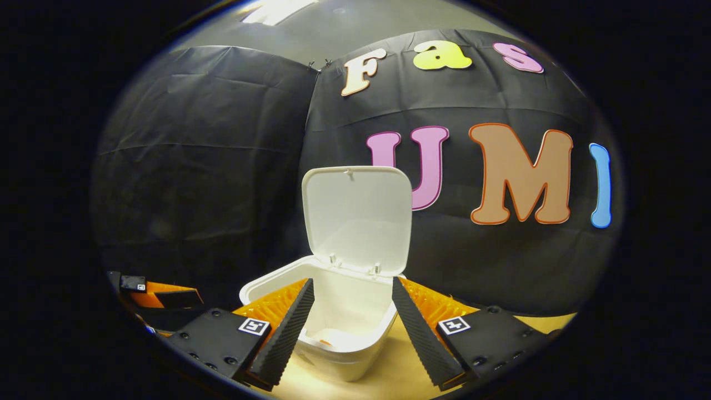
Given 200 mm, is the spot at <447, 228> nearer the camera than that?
no
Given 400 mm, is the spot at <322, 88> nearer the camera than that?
no
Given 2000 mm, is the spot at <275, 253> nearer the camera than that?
yes
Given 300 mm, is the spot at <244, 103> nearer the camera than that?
no
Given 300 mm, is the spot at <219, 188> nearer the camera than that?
no
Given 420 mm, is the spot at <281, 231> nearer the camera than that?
no
